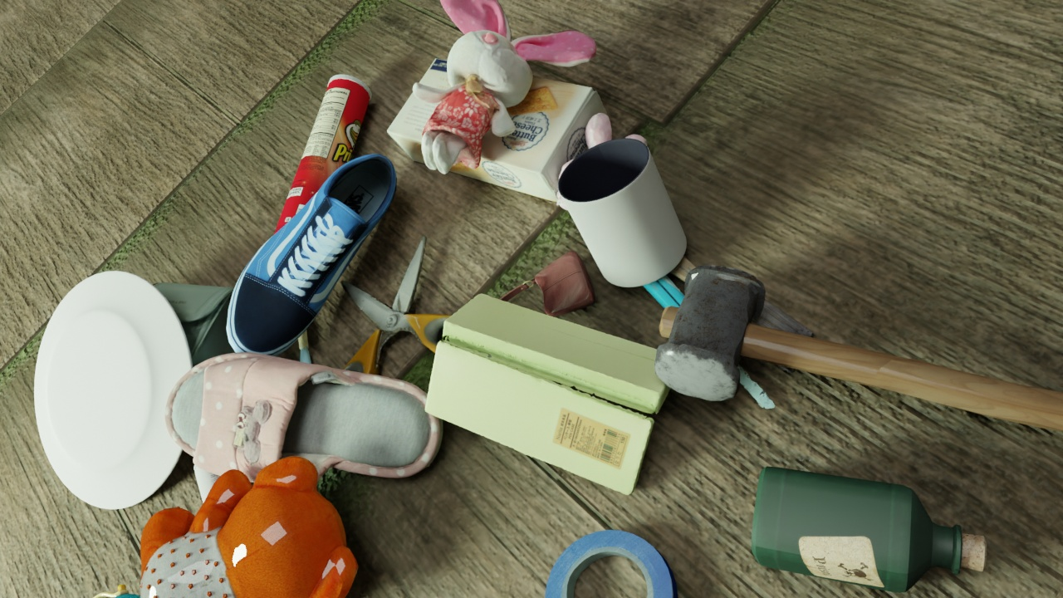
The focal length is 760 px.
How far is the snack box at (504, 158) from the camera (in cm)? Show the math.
Edges: (408, 98), (585, 150)
Actual span across the view ~ 18.9 cm
Span in the image = sqrt((585 - 408)**2 + (150 - 98)**2) = 184 px
Depth = focal length * actual span / span in the image = 760 * 18.9 / 184 = 78.1 cm
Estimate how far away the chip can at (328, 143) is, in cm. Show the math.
Edges: (336, 74), (281, 227)
Actual span across the view ~ 18.3 cm
Span in the image = sqrt((336 - 281)**2 + (227 - 74)**2) = 163 px
Depth = focal length * actual span / span in the image = 760 * 18.3 / 163 = 85.3 cm
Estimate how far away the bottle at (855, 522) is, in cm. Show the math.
Edges: (753, 516), (985, 551)
Actual span across the view ~ 14.9 cm
Span in the image = sqrt((985 - 753)**2 + (551 - 516)**2) = 235 px
Depth = focal length * actual span / span in the image = 760 * 14.9 / 235 = 48.2 cm
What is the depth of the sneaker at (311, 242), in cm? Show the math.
Edges: (372, 154), (241, 352)
Actual span across the view ~ 23.1 cm
Span in the image = sqrt((372 - 241)**2 + (352 - 154)**2) = 237 px
Depth = focal length * actual span / span in the image = 760 * 23.1 / 237 = 74.1 cm
